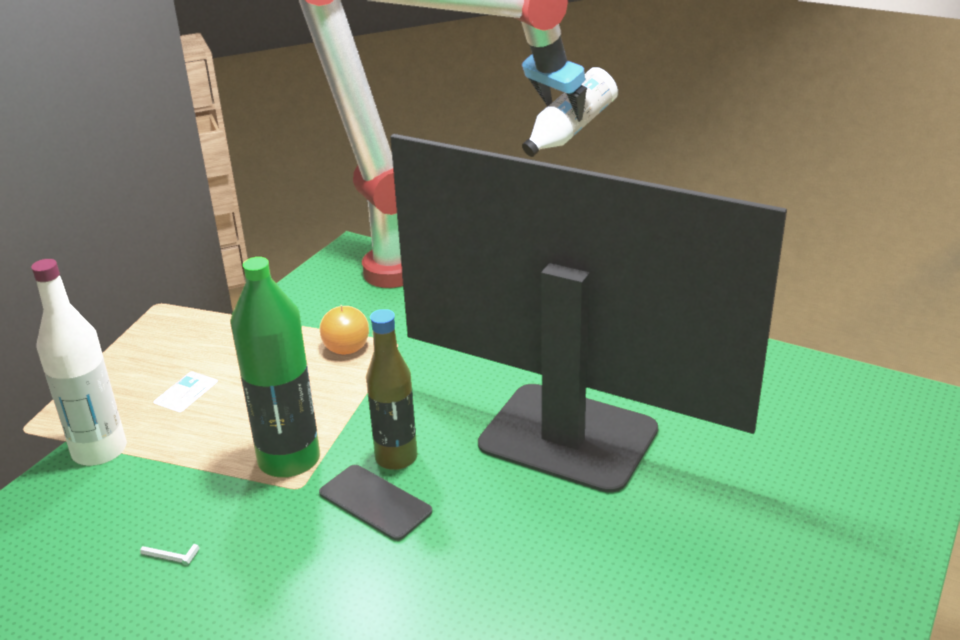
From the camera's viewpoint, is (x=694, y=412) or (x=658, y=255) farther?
(x=694, y=412)

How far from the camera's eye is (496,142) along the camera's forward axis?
3.931m

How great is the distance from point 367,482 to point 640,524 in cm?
36.3

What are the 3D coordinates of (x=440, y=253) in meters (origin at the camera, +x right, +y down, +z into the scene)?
(-0.053, -0.090, 1.424)

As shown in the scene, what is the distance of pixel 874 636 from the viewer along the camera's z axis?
46.62 inches

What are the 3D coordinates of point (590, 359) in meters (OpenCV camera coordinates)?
(0.146, 0.052, 1.394)

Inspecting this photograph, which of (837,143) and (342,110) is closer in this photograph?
(342,110)

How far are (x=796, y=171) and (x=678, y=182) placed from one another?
41.9 centimetres

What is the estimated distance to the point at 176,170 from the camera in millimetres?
2077

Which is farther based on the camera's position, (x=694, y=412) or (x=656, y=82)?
(x=656, y=82)

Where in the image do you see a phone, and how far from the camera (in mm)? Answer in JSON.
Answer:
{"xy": [376, 501], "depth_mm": 1381}

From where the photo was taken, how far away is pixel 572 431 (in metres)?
1.438

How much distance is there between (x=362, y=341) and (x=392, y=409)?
287 millimetres

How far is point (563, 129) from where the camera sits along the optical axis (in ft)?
6.137

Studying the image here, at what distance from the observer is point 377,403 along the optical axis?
4.550 ft

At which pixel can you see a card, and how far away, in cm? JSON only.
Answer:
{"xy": [185, 392], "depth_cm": 160.5}

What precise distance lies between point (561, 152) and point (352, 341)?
2.343 m

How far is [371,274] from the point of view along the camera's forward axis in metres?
1.834

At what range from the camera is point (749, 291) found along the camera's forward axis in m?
1.229
